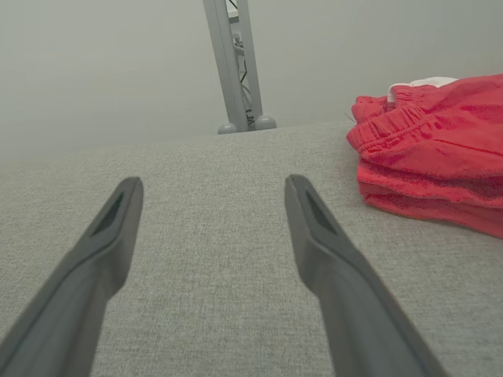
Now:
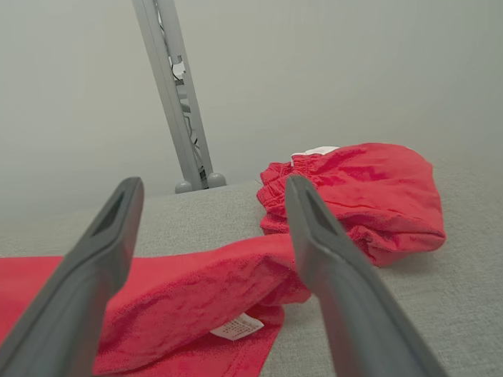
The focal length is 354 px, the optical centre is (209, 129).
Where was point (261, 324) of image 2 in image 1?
hidden
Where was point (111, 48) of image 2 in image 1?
out of view
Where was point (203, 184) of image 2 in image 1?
[251, 128]
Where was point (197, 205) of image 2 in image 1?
[254, 147]
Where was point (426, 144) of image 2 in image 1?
out of view
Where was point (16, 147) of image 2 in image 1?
[45, 76]
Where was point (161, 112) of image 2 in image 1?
[207, 41]
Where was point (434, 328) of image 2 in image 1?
out of view
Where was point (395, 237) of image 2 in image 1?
out of view
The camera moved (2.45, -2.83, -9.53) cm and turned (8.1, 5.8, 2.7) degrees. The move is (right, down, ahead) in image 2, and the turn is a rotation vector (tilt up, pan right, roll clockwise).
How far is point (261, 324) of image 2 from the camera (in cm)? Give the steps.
Same point in image 1: hidden, so can't triangulate
Depth ≈ 22.6 cm
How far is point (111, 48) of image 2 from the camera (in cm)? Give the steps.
Same point in image 1: out of view, so can't triangulate
Depth ≈ 67.5 cm
